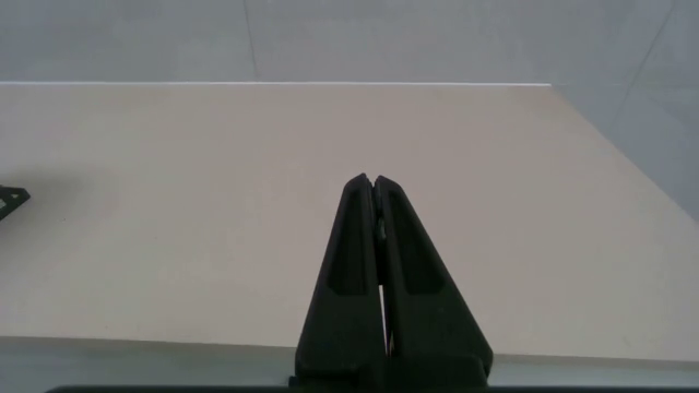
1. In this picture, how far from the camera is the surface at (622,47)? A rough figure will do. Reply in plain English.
Measured from the camera, the surface at (622,47) is 27 inches away.
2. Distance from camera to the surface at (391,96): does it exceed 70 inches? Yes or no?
no
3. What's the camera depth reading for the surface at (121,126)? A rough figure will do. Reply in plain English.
Seen from the camera, the surface at (121,126) lies at a depth of 24 inches.
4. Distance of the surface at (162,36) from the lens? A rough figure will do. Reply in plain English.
The camera's distance to the surface at (162,36) comes out to 27 inches.
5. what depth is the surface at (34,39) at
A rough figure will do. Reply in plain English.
The surface at (34,39) appears at a camera distance of 27 inches.
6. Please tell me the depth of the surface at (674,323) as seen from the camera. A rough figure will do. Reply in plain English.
The range from the camera to the surface at (674,323) is 13 inches.
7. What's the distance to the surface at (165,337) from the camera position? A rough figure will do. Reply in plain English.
In this image, the depth of the surface at (165,337) is roughly 13 inches.
